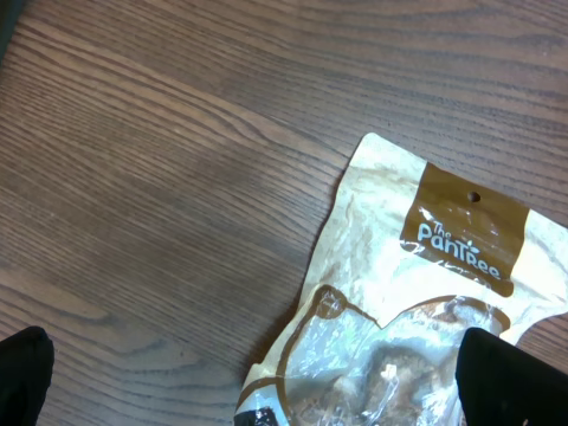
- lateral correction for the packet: right 11.0 centimeters
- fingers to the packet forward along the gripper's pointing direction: 11.4 centimeters
